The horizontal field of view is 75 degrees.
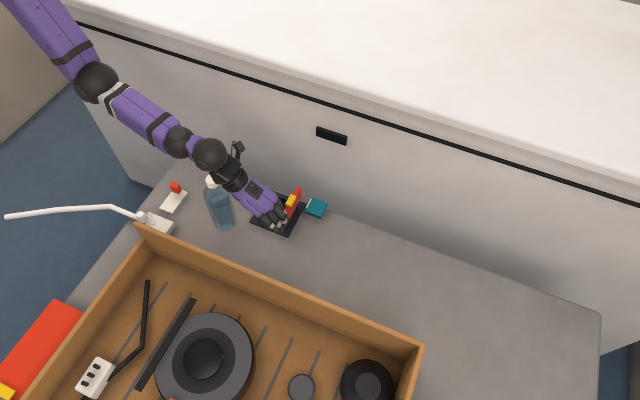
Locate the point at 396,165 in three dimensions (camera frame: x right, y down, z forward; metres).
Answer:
(0.228, -0.103, 1.250)

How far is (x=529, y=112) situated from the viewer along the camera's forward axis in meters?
1.013

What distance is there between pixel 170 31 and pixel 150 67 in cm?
24.4

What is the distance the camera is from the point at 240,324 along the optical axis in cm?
102.3

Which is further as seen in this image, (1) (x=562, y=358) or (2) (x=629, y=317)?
(2) (x=629, y=317)

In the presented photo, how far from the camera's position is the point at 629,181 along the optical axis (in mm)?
942

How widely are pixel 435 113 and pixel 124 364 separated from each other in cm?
96.1

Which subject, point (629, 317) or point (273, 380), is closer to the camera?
point (273, 380)

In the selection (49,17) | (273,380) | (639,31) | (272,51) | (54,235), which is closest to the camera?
(49,17)

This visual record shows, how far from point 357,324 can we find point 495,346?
1.281 feet

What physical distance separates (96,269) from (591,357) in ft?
4.357

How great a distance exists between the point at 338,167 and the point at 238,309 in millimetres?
554

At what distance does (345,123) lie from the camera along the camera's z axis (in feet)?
3.923

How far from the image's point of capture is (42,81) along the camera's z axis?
94.06 inches

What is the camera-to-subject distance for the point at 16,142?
230.6cm

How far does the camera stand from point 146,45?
126.6 cm

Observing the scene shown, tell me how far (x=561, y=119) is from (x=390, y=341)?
26.25 inches

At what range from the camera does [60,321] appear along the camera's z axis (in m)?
1.026

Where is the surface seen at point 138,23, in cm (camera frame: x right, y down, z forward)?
(-51.4, -49.9, 118.5)

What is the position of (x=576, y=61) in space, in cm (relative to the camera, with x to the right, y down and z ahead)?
(68.8, -37.1, 112.2)

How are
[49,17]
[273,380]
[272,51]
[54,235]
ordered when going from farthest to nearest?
1. [54,235]
2. [272,51]
3. [273,380]
4. [49,17]

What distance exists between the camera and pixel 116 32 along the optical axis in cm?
128.7

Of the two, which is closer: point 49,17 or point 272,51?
point 49,17
